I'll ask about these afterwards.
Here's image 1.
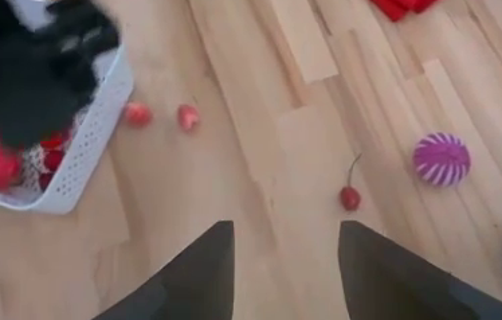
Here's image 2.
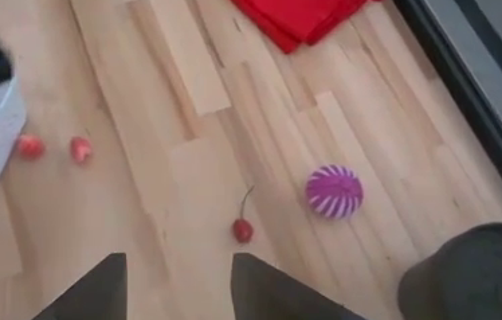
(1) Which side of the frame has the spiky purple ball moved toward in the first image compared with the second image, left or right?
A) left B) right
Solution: B
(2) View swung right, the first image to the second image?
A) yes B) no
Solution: A
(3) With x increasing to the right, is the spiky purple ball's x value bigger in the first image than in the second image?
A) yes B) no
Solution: A
